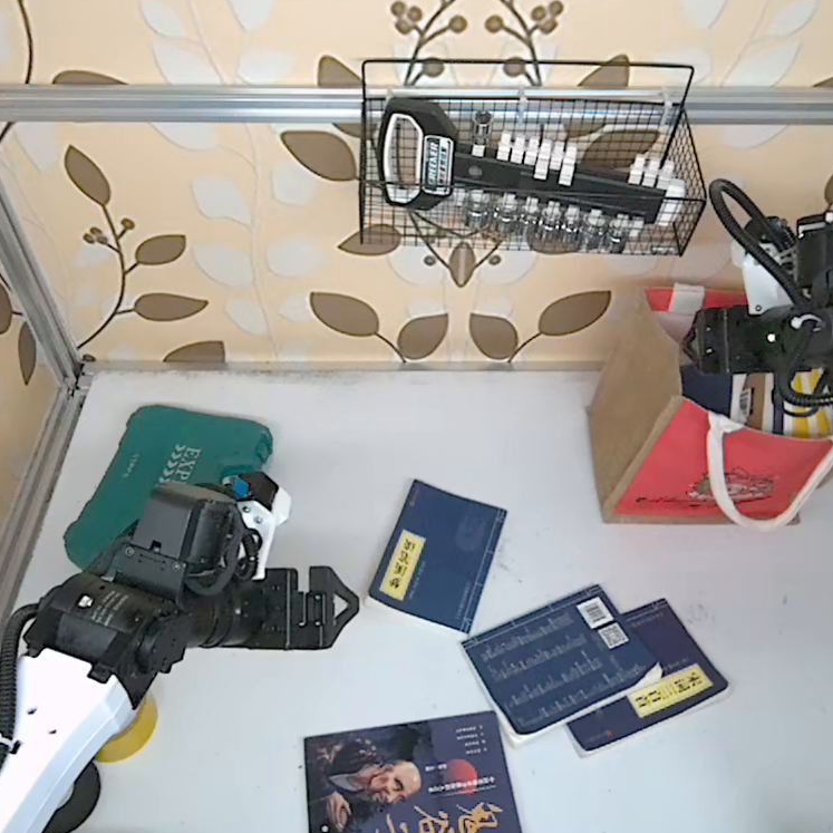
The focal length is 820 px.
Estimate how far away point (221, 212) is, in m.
1.063
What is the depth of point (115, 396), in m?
1.199
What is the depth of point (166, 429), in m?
1.082
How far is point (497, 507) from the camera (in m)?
1.053
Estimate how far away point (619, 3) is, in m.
0.857
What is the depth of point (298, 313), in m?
1.183
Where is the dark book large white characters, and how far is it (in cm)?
(381, 802), 82.2 cm
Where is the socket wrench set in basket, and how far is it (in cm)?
(432, 155), 86.2 cm
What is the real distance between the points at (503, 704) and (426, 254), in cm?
58.6
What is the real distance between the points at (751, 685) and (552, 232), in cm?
54.4
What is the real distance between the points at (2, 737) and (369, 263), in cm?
79.6
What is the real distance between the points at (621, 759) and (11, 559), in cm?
79.0
